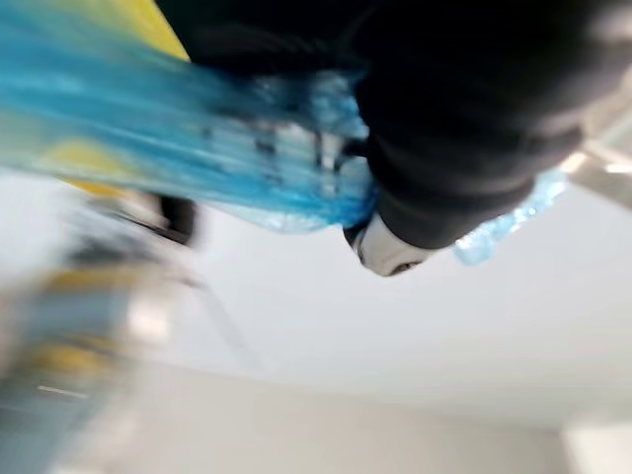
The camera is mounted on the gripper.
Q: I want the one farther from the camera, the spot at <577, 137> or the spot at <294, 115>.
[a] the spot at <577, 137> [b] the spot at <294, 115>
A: [b] the spot at <294, 115>
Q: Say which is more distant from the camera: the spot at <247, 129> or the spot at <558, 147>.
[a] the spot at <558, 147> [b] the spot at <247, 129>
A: [b] the spot at <247, 129>
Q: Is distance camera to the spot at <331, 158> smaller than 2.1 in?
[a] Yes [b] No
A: [b] No
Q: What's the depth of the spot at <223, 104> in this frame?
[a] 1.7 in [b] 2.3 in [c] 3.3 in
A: [c] 3.3 in
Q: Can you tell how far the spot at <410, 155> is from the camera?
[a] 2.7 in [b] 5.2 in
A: [a] 2.7 in
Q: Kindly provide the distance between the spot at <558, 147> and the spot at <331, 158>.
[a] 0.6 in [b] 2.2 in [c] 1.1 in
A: [b] 2.2 in
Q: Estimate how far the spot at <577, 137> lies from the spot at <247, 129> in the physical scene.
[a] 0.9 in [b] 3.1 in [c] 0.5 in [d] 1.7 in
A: [b] 3.1 in
